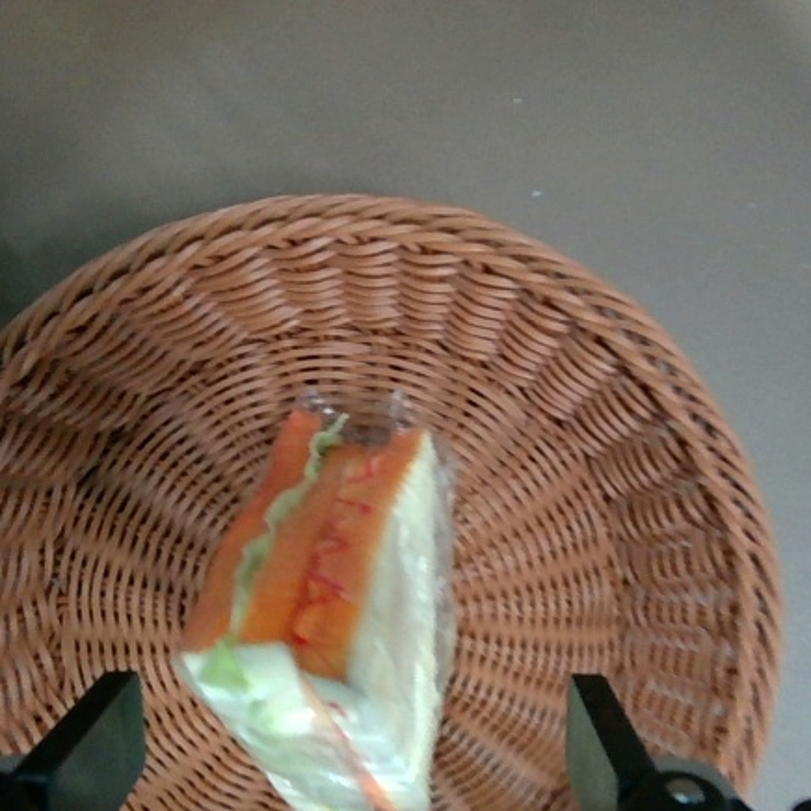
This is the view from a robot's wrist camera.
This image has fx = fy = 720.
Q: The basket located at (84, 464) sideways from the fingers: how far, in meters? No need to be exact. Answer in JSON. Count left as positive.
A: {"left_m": 0.11}
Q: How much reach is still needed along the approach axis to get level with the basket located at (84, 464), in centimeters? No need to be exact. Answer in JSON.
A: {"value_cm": 10}
